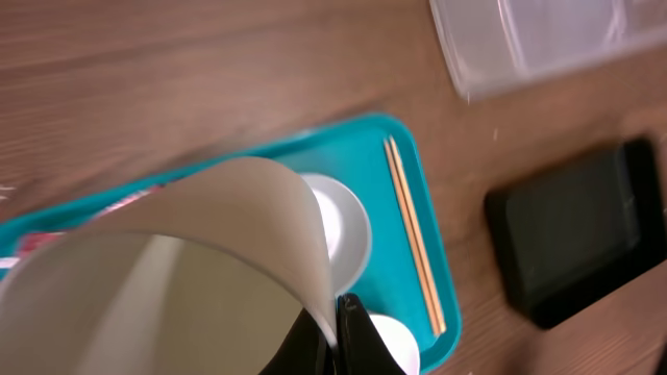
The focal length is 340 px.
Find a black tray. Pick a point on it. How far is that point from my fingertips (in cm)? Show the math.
Where the fingertips would meet: pixel (331, 308), depth ~ 9.5 cm
Black tray: pixel (575, 219), depth ~ 47.3 cm
Ahead = object depth - fingertip depth = 47.3 - 9.5 = 37.8 cm
Right of the fingertips ~ 34.2 cm
Down from the fingertips ~ 1.0 cm
Distance = sqrt(ahead**2 + right**2 + down**2) = sqrt(37.8**2 + 34.2**2 + 1.0**2) = 51.0 cm
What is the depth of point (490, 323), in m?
0.440
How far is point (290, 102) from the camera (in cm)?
34.9
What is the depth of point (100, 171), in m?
0.300
